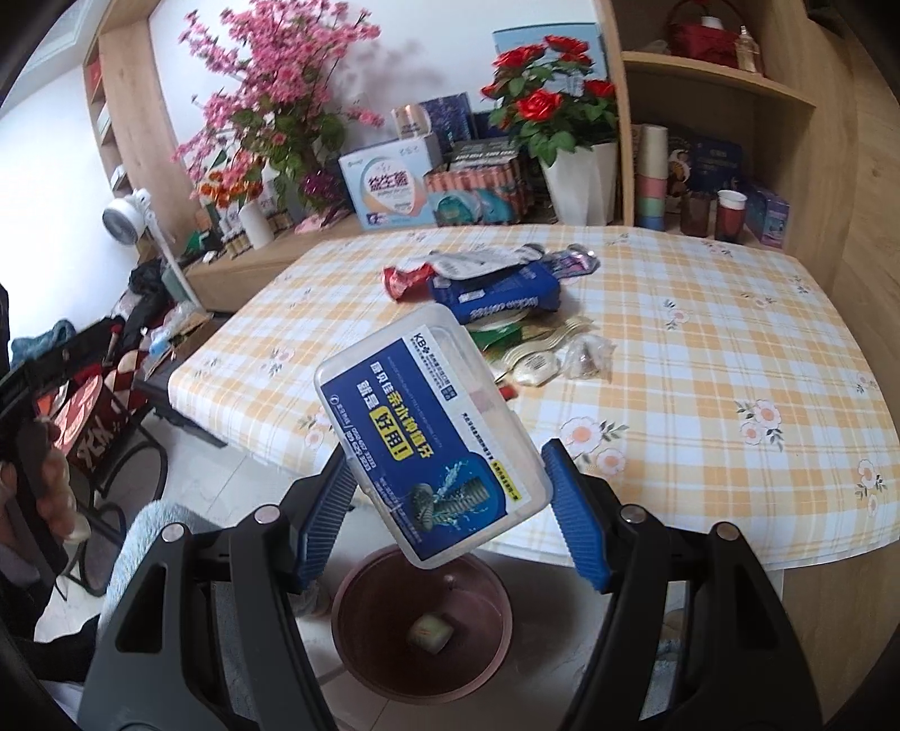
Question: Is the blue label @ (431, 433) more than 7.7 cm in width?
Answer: Nope

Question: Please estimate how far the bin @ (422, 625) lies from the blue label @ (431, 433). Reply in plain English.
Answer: I'd say 62.0 cm.

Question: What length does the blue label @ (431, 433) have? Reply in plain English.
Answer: Approximately 6.4 cm.

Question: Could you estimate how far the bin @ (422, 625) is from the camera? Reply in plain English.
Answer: 50.6 cm or so.

